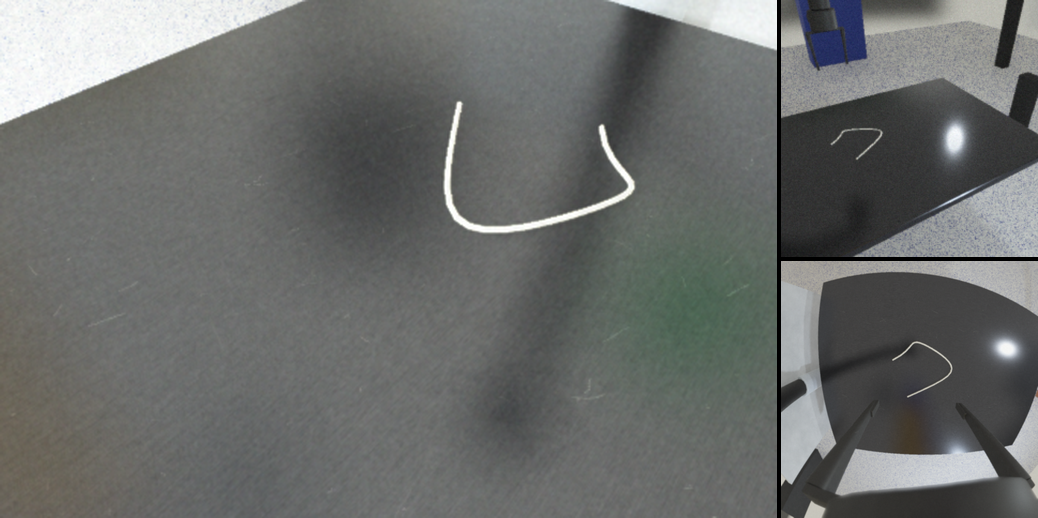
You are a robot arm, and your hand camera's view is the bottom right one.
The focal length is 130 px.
The camera is separated from point (949,356) by 40.3 cm.
The 3D distance between point (862,443) and point (934,439) comes to 32.3 cm.
From the viewpoint of this photo, point (970,460) is 175.2 cm away.
Going straight from point (970,460) to point (956,461) covers 25.2 cm.
